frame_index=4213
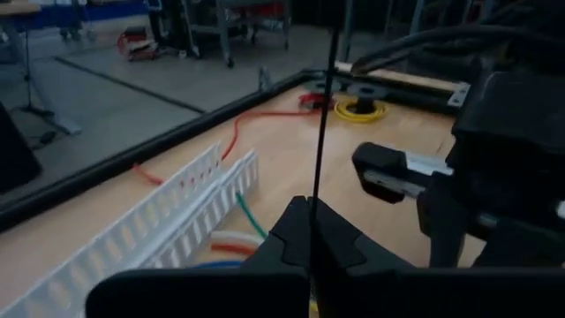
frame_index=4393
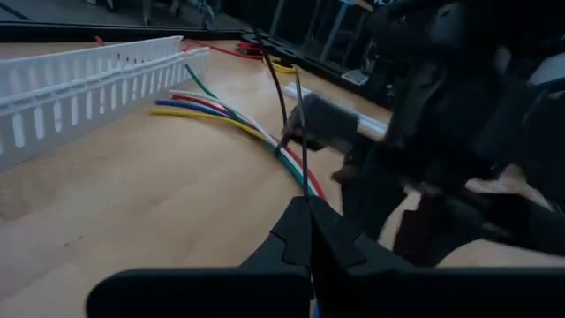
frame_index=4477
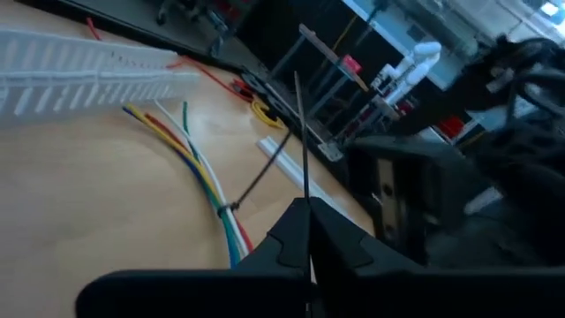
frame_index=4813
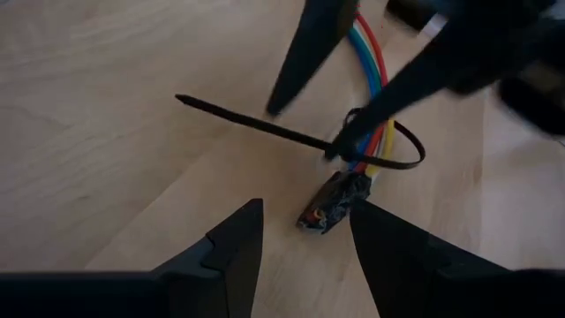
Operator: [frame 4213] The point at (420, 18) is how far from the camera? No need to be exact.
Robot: 2297 millimeters
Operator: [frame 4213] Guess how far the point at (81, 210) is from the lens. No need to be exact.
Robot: 302 millimeters
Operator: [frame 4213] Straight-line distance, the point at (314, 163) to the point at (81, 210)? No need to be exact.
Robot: 267 millimeters
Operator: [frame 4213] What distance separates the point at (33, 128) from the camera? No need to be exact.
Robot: 2044 millimeters
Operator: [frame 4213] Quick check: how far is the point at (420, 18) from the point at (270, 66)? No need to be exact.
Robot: 1559 millimeters
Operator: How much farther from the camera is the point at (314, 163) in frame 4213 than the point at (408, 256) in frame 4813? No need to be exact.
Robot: 298 millimeters
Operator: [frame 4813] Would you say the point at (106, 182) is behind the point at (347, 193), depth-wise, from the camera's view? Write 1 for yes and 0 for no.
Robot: 0
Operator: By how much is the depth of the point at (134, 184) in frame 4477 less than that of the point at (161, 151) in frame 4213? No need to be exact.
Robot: 144 millimeters
